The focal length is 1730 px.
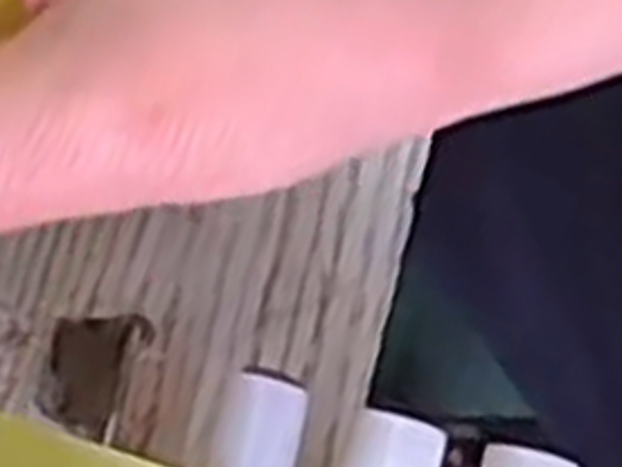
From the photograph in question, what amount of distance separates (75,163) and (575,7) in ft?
0.22

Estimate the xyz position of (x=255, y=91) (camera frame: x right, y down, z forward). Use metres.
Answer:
(-0.006, -0.016, 0.200)

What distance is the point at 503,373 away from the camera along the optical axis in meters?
0.55

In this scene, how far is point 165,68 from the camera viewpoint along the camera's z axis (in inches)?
7.76

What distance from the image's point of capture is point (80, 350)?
271mm

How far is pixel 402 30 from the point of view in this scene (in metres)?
0.20

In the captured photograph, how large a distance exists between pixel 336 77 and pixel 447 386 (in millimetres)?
354

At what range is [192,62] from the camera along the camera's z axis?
7.78 inches

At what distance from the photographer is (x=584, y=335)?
54.6cm

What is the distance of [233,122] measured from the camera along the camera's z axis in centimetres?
20.1

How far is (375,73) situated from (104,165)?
0.03m

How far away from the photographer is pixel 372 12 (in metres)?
0.20

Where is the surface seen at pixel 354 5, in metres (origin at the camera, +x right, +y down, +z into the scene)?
(0.005, -0.026, 0.201)

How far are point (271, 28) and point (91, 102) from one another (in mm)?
22

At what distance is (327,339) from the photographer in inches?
12.47

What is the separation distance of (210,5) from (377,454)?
0.287 feet

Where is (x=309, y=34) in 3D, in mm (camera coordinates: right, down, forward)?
(0, -23, 200)
